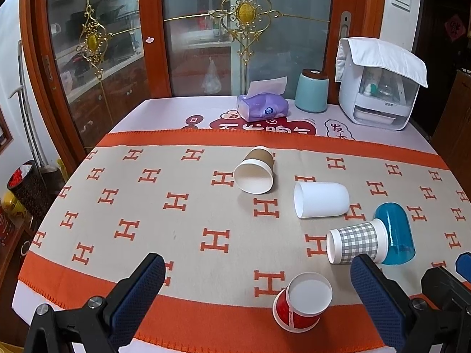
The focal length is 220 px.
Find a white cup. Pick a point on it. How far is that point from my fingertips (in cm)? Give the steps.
Where the fingertips would meet: pixel (254, 251), depth ≈ 13.1 cm
White cup: pixel (321, 199), depth ≈ 36.3 cm
Forward = object depth - fingertip depth = 36.3 - 13.1 = 23.2 cm
Right of the fingertips ≈ 11.3 cm
Down from the fingertips ≈ -2.5 cm
Total distance = sqrt(forward^2 + right^2 + down^2) = sqrt(23.2^2 + 11.3^2 + (-2.5)^2) = 25.9 cm
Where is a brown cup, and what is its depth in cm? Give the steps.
Position in the image: (255, 174)
Opposite edges: (253, 148), (253, 194)
Span in the image = 194 - 148 = 46 px
Physical span ≈ 9.1 cm
Distance = focal length * physical span / span in the image = 220 * 9.1 / 46 = 43.5 cm
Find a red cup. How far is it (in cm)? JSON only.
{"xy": [301, 305], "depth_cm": 21.8}
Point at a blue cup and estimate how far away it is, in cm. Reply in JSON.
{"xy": [396, 233], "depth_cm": 30.1}
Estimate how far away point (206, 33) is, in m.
0.635
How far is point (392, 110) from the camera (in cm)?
59.9
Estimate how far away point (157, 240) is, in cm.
35.2
